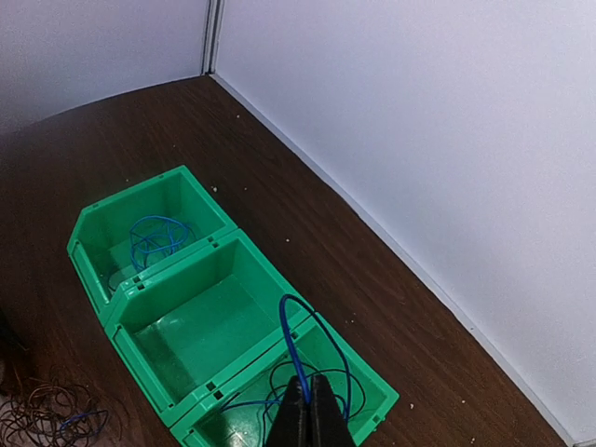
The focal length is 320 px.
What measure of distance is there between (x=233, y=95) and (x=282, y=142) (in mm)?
203

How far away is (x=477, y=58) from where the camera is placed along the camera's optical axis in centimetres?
30.6

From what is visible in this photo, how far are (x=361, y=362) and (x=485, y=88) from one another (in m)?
0.34

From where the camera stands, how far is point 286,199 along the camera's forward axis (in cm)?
49.7

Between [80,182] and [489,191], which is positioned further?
[80,182]

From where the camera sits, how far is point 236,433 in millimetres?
268

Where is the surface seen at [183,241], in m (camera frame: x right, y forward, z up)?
(-0.156, 0.396, -0.026)

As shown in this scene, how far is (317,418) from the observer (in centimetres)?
6.7

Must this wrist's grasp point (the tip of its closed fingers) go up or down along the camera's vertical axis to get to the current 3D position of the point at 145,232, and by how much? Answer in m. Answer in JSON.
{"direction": "up", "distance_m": 0.040}

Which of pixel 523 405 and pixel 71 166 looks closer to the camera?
pixel 523 405

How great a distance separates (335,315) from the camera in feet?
1.28

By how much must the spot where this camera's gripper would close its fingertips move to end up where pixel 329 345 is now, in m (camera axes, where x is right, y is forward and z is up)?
(0.024, 0.198, -0.065)

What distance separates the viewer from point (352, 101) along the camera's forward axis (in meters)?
0.48

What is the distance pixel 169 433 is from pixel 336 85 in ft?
1.75

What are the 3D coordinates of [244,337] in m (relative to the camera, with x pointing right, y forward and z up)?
(-0.066, 0.337, -0.131)

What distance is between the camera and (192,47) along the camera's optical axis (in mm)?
673

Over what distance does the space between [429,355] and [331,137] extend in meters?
0.39

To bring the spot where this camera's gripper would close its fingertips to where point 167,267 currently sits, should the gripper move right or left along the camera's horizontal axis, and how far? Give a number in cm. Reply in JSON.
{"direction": "left", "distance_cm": 13.3}

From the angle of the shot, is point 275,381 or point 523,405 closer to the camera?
point 275,381

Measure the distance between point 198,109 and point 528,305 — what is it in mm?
683

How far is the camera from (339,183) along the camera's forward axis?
1.853 ft

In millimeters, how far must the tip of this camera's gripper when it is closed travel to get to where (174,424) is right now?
221

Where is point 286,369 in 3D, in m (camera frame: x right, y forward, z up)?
(-0.018, 0.327, -0.165)

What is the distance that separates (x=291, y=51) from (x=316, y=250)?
36.6cm

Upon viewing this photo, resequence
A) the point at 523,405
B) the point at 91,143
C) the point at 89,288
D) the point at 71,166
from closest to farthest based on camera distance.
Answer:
the point at 89,288
the point at 523,405
the point at 71,166
the point at 91,143

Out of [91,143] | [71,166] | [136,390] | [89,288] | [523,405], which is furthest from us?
[91,143]

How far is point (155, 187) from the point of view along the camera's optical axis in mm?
354
